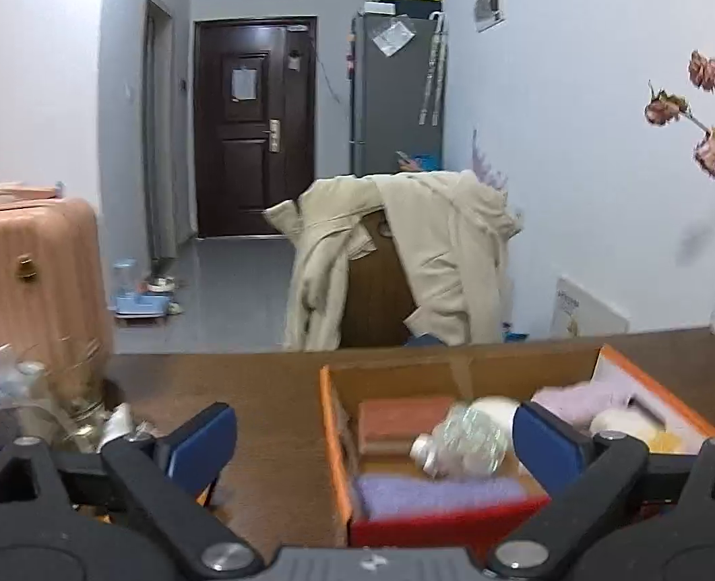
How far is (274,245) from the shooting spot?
450.0cm

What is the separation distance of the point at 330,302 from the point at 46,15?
96.81 inches

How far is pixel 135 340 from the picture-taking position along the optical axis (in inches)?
98.60

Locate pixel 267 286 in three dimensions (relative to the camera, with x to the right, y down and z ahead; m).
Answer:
(-0.616, -0.030, 3.434)

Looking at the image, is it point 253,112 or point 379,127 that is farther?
point 253,112

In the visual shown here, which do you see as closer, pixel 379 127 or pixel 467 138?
pixel 467 138

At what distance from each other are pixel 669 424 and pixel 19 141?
306.1cm

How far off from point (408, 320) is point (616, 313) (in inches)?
23.87

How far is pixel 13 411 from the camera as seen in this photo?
400 mm

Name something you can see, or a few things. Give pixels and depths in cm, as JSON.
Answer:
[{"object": "orange cardboard box", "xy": [335, 430], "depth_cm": 39.8}, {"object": "beige coat", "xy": [413, 255], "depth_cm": 120.2}, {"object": "purple towel", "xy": [433, 494], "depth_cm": 36.1}, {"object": "brown cloth", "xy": [402, 422], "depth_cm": 47.6}]

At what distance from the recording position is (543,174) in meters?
1.74

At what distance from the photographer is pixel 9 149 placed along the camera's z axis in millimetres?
2291

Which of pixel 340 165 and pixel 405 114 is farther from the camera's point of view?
pixel 340 165

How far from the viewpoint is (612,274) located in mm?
1318

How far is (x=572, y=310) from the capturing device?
1.53 metres

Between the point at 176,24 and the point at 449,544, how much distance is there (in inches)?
177.50

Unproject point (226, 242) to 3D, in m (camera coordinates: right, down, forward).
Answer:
(-1.251, -0.456, 4.671)

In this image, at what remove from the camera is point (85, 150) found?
2.38m
